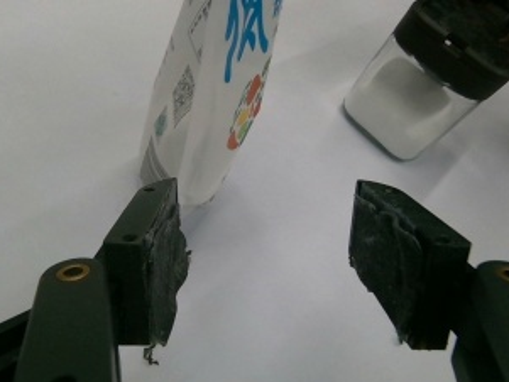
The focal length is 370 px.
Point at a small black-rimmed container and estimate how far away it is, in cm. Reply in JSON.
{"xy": [452, 54], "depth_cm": 21.2}
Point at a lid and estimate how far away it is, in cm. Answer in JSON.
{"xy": [452, 32], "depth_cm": 21.6}
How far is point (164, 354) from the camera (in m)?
0.156
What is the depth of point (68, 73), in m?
0.225
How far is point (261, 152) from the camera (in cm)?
23.7
